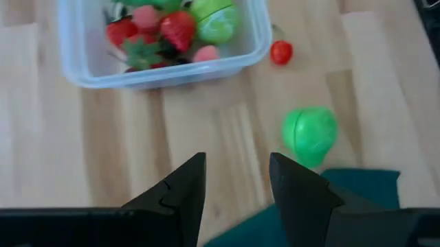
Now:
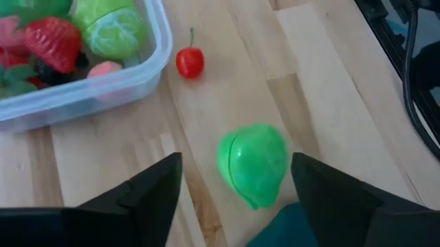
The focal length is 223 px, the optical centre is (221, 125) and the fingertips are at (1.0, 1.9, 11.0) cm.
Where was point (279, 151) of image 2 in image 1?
[331, 127]
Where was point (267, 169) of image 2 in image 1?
[322, 139]
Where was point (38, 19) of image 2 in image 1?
[171, 12]
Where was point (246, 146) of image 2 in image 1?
[307, 121]
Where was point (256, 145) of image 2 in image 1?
[315, 121]
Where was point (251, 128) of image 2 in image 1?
[311, 109]
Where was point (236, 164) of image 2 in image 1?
[299, 133]
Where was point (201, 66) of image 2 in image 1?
[289, 56]
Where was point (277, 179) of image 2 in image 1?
[327, 147]
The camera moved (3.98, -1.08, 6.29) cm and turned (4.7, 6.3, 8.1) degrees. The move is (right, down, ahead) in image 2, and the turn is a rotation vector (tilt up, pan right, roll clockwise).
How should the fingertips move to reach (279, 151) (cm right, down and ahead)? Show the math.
Match in image 1: (331, 127)
Lens distortion: small
With the camera's turn undone = (331, 127) rotated by (-4.7, -6.3, -8.1) degrees = (303, 132)
Shift in x = 303 - 279 = 24 px
Pixels from centre = 303 - 221 = 82 px
Depth = (focal length · move right - pixels from centre · move ahead) / shift = (223 · 3.98 - 82 · 6.29) / 24 = (887.54 - 515.78) / 24 = 371.76 / 24 = 15.5 cm
Right of the camera = (x - centre x) · depth / focal length = (279 - 221) · 15.5 / 223 = 4.0 cm
Down from the camera = (y - centre y) · depth / focal length = (151 - 125) · 15.5 / 223 = 1.8 cm
Offset = (right, down, depth) - fingertips = (4.0, 1.8, 15.5) - (1.0, 1.9, 11.0) = (3.0, -0.1, 4.5) cm
If I closed now, would that point be between the fingertips? no
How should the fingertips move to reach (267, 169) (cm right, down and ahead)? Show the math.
Match in image 1: (322, 139)
Lens distortion: small
With the camera's turn undone = (322, 139) rotated by (-4.7, -6.3, -8.1) degrees = (296, 144)
Shift in x = 296 - 267 = 29 px
Pixels from centre = 296 - 221 = 75 px
Depth = (focal length · move right - pixels from centre · move ahead) / shift = (223 · 3.98 - 75 · 6.29) / 29 = (887.54 - 471.75) / 29 = 415.79 / 29 = 14.3 cm
Right of the camera = (x - centre x) · depth / focal length = (267 - 221) · 14.3 / 223 = 2.9 cm
Down from the camera = (y - centre y) · depth / focal length = (169 - 125) · 14.3 / 223 = 2.8 cm
Offset = (right, down, depth) - fingertips = (2.9, 2.8, 14.3) - (1.0, 1.9, 11.0) = (1.9, 0.9, 3.3) cm
If I closed now, would that point be between the fingertips? no
